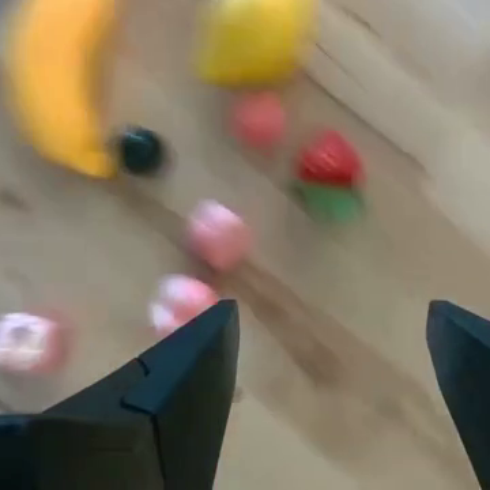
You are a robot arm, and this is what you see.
How far is the dark berry located at x=139, y=150 from me, looking through this camera? -> 20.6 centimeters
How far does the arm still need to advance before the fingertips are even with the lemon located at x=255, y=36? -> 11.7 centimeters
Could you work out how far sideways the hand needs to shift to line up with the lemon located at x=255, y=36? -> Left: 3.2 centimeters
How far does the dark berry located at x=139, y=150 sit to either side of the jaws? -> Left: 8.7 centimeters
